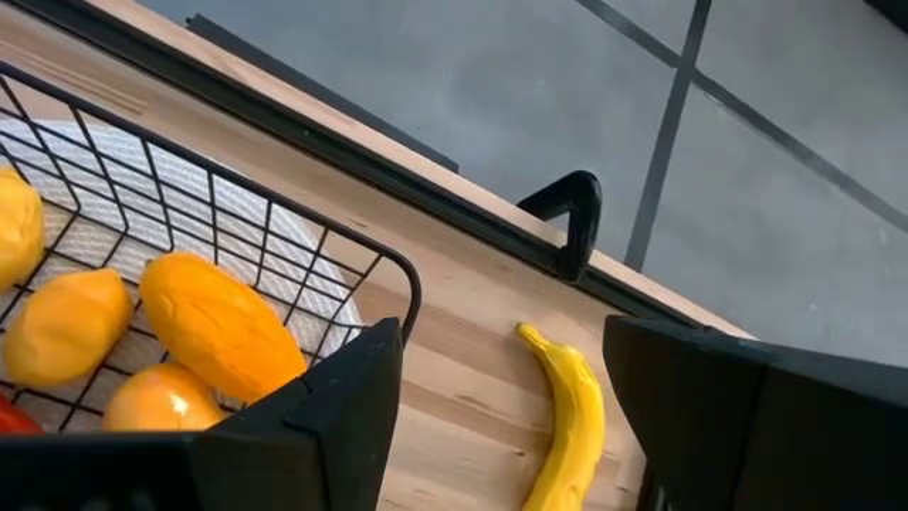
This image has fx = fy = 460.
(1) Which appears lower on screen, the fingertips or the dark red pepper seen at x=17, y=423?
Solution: the dark red pepper seen at x=17, y=423
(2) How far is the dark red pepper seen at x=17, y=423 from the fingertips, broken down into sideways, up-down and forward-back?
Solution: 9.5 inches left; 4.3 inches down; 3.7 inches forward
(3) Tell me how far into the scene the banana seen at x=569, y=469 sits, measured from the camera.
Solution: about 13.6 inches
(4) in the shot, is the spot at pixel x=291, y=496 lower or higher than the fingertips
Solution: lower
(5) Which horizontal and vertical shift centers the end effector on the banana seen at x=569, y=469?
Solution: 2.8 inches right; 8.4 inches down
